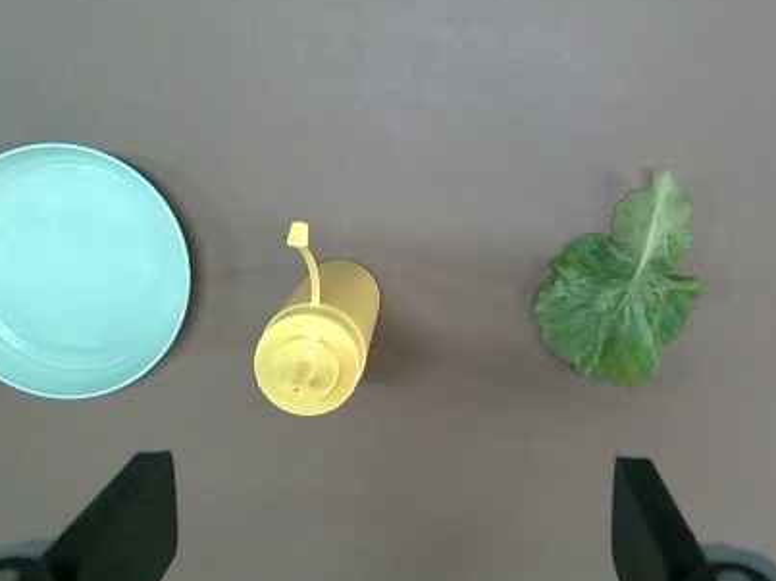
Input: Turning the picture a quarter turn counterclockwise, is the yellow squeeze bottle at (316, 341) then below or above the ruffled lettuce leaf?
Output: Below
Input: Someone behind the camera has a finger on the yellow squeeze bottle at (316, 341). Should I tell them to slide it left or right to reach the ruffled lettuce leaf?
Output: Right
